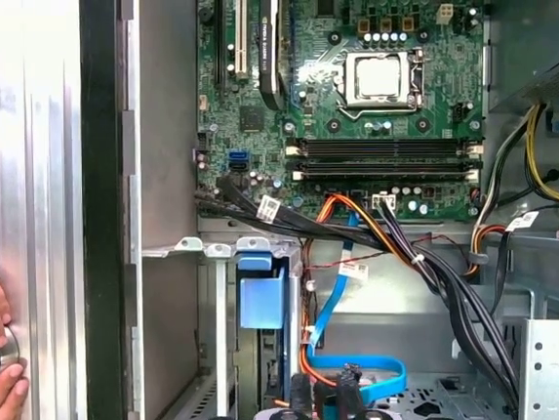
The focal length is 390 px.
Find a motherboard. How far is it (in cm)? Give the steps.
Pixel: (351, 98)
Edges: (198, 110), (481, 110)
Size in the image = 481 − 198 = 283 px
True size ≈ 24.0 cm
Distance = focal length × true size / size in the image = 390 × 24.0 / 283 = 33.1 cm
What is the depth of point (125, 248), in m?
0.190
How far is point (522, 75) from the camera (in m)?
0.273
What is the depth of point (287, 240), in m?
0.295
